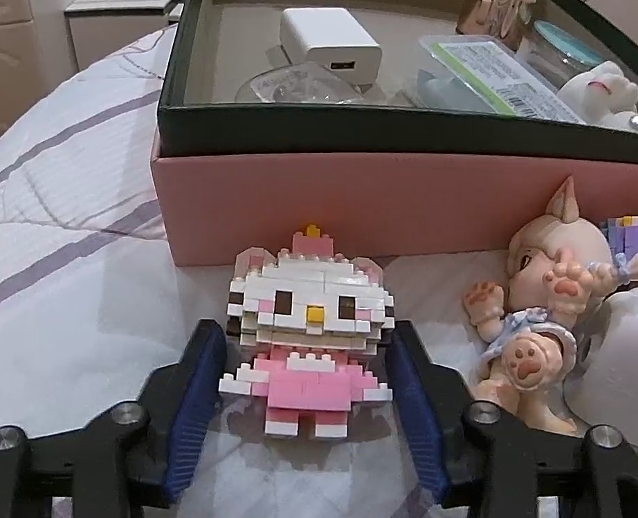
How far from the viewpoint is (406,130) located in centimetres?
10.3

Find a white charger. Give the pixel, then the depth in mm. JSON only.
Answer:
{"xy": [329, 44], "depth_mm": 179}

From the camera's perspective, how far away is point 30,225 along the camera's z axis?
0.128 metres

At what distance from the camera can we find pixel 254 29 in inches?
8.88

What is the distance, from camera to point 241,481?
96mm

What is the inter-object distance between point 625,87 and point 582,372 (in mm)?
147

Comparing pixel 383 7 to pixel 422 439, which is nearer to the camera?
pixel 422 439

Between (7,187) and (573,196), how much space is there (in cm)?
21.0

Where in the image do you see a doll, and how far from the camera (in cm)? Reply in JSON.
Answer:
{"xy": [532, 319], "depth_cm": 10.9}

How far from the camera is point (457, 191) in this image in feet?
0.399

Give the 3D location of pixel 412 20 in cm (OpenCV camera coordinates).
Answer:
(6.8, -16.8, 26.5)

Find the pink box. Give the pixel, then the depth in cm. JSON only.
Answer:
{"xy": [416, 202], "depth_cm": 12.3}

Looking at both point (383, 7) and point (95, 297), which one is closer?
point (95, 297)

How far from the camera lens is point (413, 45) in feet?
0.781

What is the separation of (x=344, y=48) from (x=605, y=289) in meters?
0.151

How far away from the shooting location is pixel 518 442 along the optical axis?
6.9cm

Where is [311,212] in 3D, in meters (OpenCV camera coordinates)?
(-0.002, -0.013, 0.120)

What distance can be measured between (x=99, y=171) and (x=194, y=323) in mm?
77

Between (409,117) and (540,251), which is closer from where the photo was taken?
(409,117)

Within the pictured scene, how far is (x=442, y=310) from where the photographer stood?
0.135 metres
